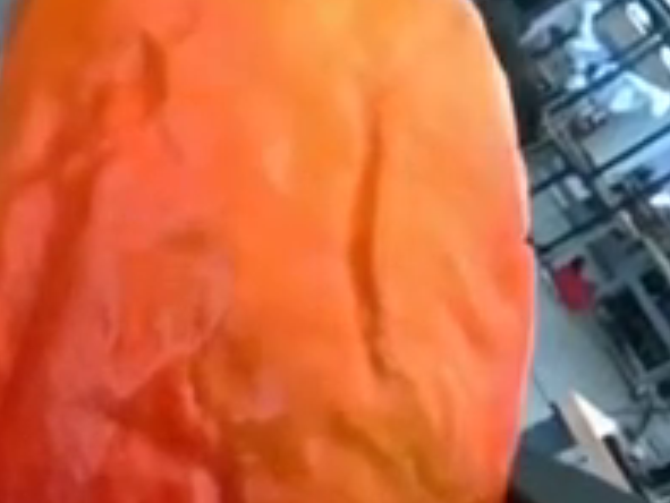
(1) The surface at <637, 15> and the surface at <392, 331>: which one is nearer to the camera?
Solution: The surface at <392, 331>.
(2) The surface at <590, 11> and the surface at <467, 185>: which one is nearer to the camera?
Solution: The surface at <467, 185>.
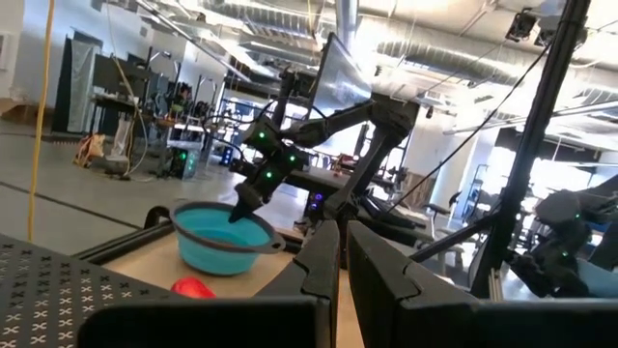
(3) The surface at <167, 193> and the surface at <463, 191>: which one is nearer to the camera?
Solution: The surface at <167, 193>.
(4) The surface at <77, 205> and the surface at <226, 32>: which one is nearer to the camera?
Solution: The surface at <77, 205>.
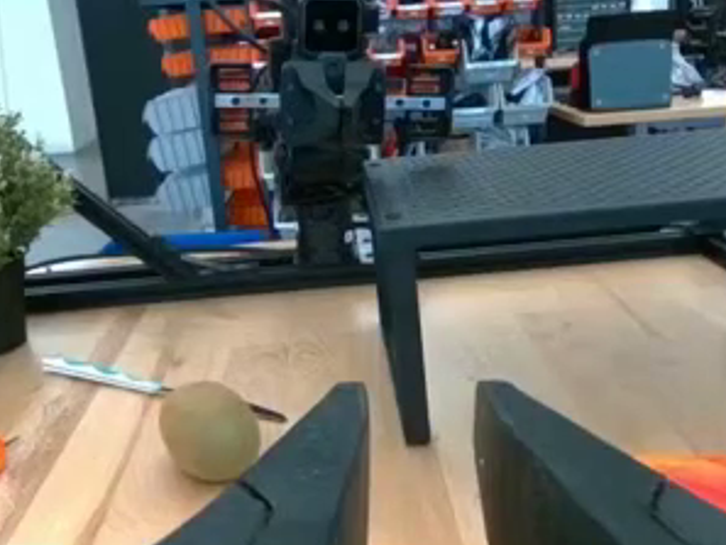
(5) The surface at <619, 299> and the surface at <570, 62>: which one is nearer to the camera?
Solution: The surface at <619, 299>.
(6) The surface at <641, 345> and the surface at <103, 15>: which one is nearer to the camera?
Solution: The surface at <641, 345>.
